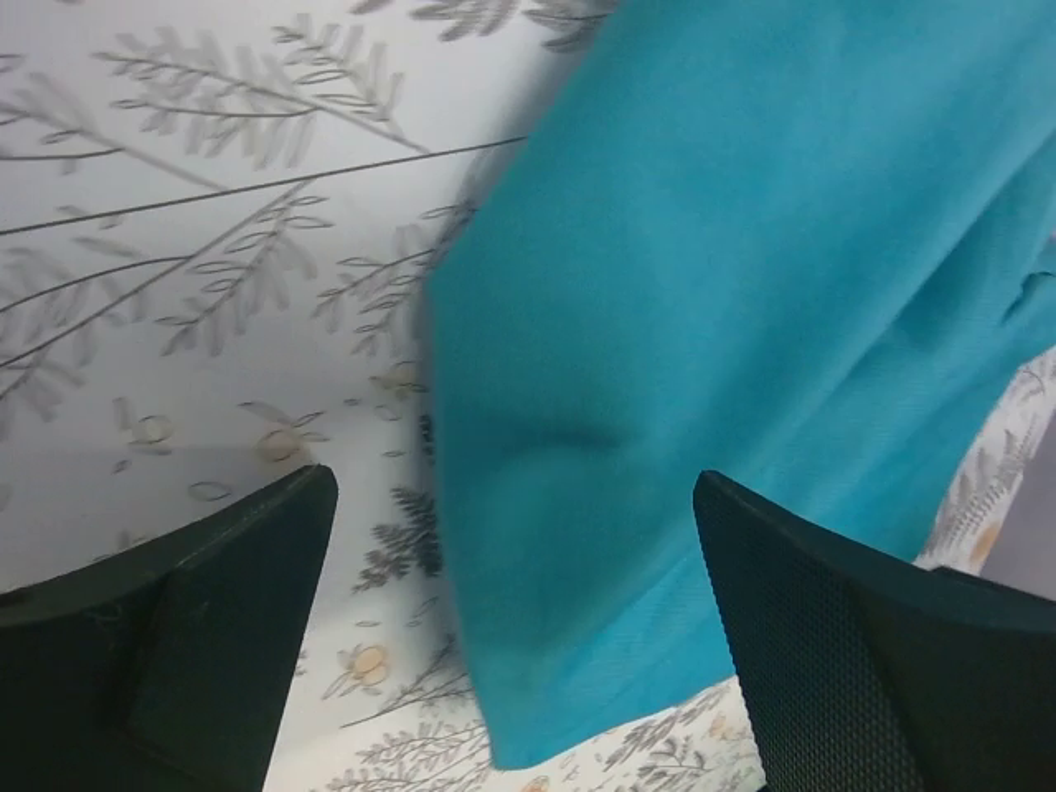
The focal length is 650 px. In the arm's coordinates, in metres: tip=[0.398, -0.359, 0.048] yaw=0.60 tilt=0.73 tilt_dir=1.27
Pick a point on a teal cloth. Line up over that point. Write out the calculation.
Teal cloth: pixel (753, 263)
Going straight down, the gripper lands at: (484, 460)
Error right in the image ≈ 0.069 m
Error up in the image ≈ 0.042 m
Image right, in the arm's axes = (cos(yaw), sin(yaw)) = (cos(0.60), sin(0.60)) = (0.825, 0.565)
Image up, in the arm's axes = (-sin(yaw), cos(yaw)) = (-0.565, 0.825)
Move = error right × image right + error up × image up = 0.069 × (0.825, 0.565) + 0.042 × (-0.565, 0.825) = (0.033, 0.074) m
Target = tip + move = (0.398, -0.359) + (0.033, 0.074) = (0.431, -0.285) m
Length of the move = √(0.033² + 0.074²) = 0.081 m
Lined up before moving (within 0.02 m)? 0.081 ≥ 0.02, so no
